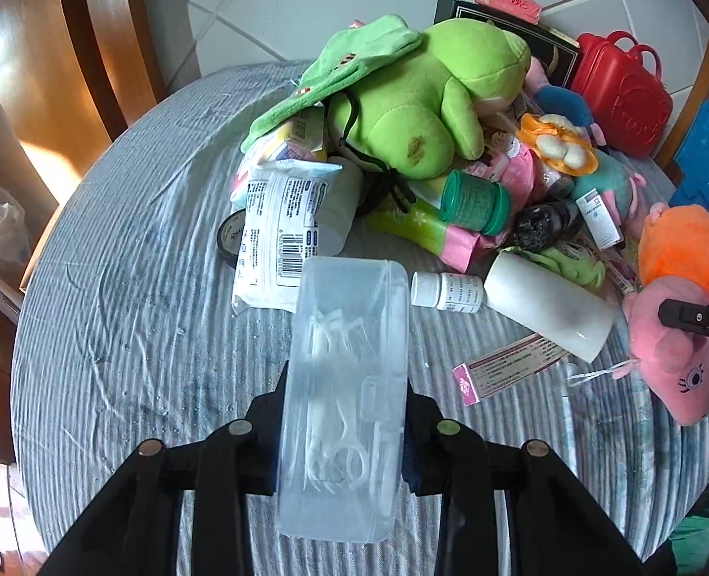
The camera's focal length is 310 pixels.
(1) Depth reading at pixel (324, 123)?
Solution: approximately 0.222 m
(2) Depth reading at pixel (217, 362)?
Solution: approximately 0.193 m
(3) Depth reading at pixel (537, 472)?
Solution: approximately 0.055 m
